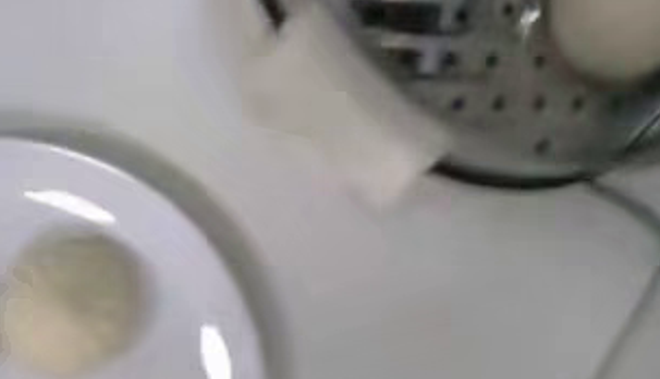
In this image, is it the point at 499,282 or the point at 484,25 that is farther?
the point at 499,282

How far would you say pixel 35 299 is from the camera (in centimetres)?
42.3

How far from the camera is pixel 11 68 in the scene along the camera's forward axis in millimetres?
442

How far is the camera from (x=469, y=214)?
1.703 ft

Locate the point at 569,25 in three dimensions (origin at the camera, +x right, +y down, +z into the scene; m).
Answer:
(0.123, -0.084, 0.377)

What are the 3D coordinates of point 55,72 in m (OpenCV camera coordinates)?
(-0.172, -0.072, 0.450)

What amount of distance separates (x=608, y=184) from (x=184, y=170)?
1.067ft

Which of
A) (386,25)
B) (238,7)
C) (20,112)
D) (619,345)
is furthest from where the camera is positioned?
(619,345)

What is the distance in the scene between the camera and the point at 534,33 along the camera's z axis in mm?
382

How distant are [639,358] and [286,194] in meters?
0.299

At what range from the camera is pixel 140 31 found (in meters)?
0.469

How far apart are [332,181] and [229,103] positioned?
8.6cm

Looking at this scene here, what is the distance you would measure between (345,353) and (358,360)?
0.010m

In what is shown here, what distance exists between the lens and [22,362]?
418mm

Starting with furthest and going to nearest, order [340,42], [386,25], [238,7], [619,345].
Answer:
[619,345] > [238,7] > [386,25] > [340,42]

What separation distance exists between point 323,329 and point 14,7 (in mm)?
283

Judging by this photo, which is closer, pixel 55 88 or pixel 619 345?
pixel 55 88

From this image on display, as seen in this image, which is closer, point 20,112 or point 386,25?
point 386,25

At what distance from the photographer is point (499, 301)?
517 mm

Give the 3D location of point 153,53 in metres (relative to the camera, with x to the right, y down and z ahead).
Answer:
(-0.115, -0.087, 0.469)

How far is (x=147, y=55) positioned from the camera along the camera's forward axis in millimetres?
468

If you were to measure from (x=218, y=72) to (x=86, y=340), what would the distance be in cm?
19.3

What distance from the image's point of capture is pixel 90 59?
45.7 cm
